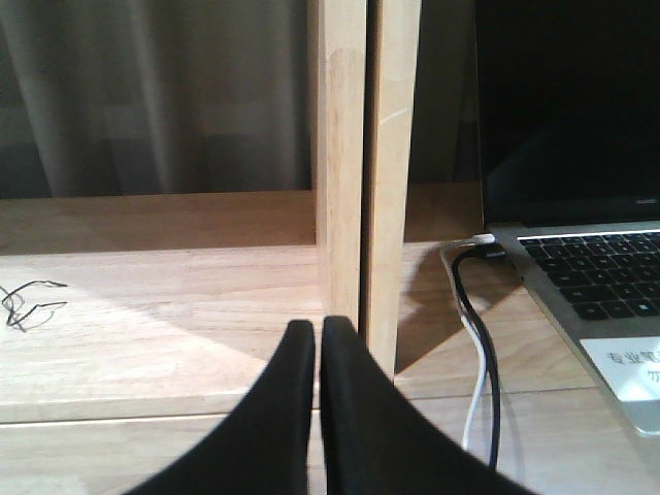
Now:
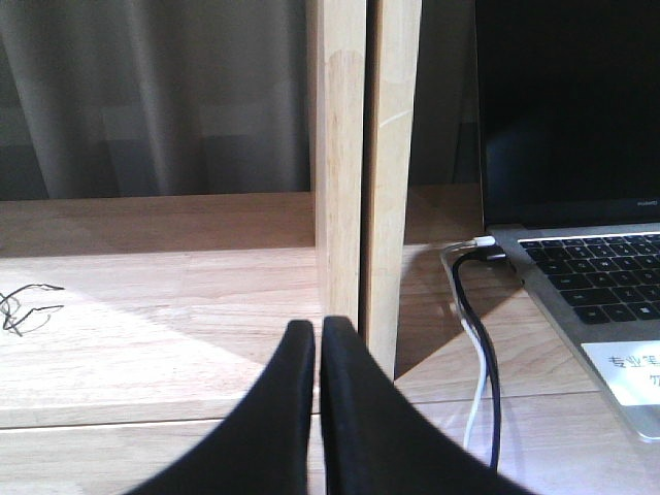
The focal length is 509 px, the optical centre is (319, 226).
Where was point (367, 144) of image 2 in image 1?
[368, 142]
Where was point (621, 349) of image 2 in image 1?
[619, 345]
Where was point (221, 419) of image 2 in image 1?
[223, 414]
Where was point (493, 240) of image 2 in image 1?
[492, 238]
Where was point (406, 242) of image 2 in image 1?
[406, 240]
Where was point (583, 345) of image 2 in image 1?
[581, 342]
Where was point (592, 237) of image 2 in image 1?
[591, 235]
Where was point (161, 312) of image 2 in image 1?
[163, 309]
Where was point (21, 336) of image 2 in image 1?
[24, 332]
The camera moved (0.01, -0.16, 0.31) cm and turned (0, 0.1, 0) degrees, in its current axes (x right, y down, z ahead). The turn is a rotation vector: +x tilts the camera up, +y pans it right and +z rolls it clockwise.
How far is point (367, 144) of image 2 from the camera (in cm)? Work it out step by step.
Same point in image 1: (368, 142)
Lens distortion: small
Corrected for the turn = (368, 142) rotated by (0, -0.1, 0) degrees = (367, 142)
Shift in y = 142 - 144 = -2 px, too small to triangulate
Depth by eye ≈ 25.3 cm
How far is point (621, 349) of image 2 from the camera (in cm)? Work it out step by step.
Same point in image 1: (619, 345)
Lens distortion: small
Corrected for the turn = (619, 345) rotated by (0, -0.1, 0) degrees = (618, 345)
Shift in y = 345 - 349 = -4 px, too small to triangulate
Depth by eye ≈ 33.0 cm
